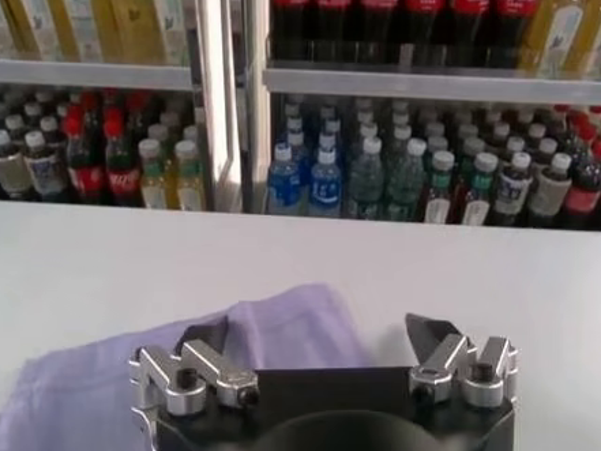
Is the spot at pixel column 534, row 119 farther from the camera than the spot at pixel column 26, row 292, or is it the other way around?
The spot at pixel column 534, row 119.

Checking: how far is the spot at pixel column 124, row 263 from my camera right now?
24.2 centimeters.

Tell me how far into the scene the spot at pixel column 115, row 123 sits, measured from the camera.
84.1 centimeters.

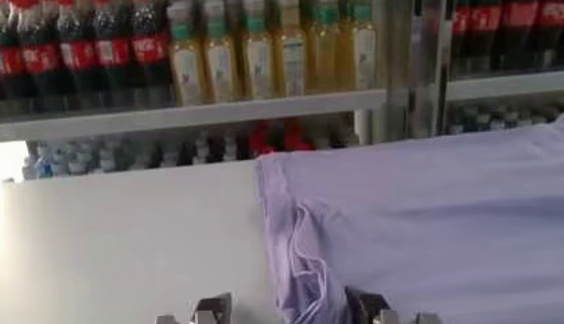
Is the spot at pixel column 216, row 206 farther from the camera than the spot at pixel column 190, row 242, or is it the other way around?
The spot at pixel column 216, row 206.

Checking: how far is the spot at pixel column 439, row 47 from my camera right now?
84.8 centimeters.

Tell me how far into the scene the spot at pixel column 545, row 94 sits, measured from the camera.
127.1 centimeters.

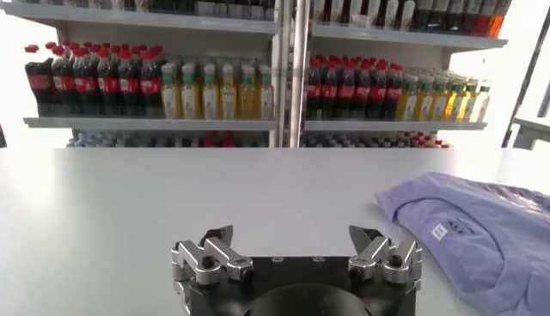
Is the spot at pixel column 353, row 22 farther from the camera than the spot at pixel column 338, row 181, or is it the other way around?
The spot at pixel column 353, row 22.

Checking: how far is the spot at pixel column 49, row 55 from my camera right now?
99.7 centimeters.

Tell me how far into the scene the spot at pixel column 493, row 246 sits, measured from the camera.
29.3 centimeters.

